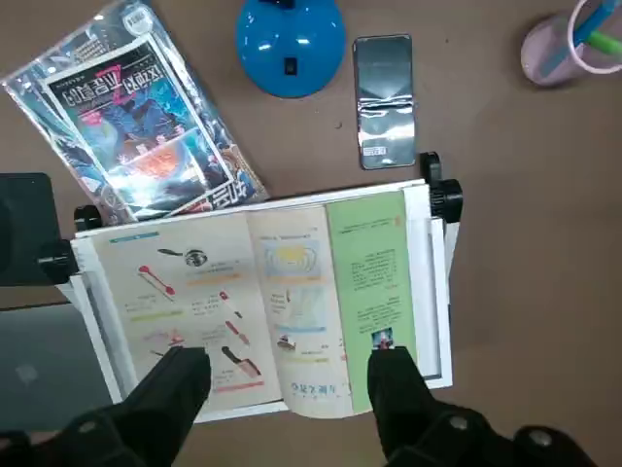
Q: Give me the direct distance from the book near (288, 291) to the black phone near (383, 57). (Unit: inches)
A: 12.8 in.
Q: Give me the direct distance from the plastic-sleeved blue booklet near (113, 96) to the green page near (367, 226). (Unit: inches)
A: 13.9 in.
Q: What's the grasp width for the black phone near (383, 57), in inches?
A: 2.9 in.
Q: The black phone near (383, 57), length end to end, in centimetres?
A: 16.6 cm.
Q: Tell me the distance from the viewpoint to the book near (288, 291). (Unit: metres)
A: 0.398 m.
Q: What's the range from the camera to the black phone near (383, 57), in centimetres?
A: 48.4 cm.
